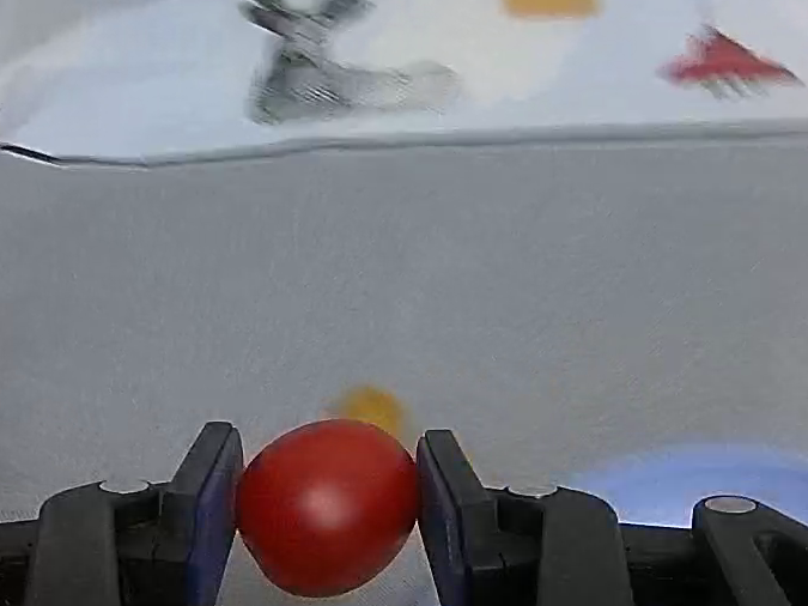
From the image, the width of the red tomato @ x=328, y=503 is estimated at 3 centimetres.
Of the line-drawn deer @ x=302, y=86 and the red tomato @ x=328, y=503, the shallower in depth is the red tomato.
